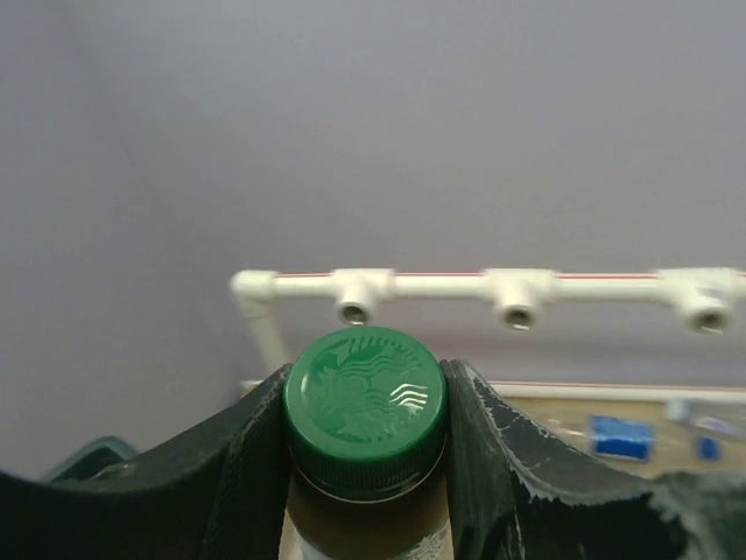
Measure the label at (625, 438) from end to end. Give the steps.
Physical size ≈ 8.4 cm
Edges: (590, 435), (654, 442)
Size in the image = √((654 - 590)² + (442 - 435)²) = 64 px
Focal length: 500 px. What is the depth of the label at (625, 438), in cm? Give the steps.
Distance = focal length · physical size / size in the image = 500 · 8.4 / 64 = 65.6 cm
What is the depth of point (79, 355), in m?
0.60
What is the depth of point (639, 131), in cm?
56.5
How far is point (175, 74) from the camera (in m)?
0.61
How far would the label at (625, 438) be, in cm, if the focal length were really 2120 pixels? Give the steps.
Distance = focal length · physical size / size in the image = 2120 · 8.4 / 64 = 278.2 cm
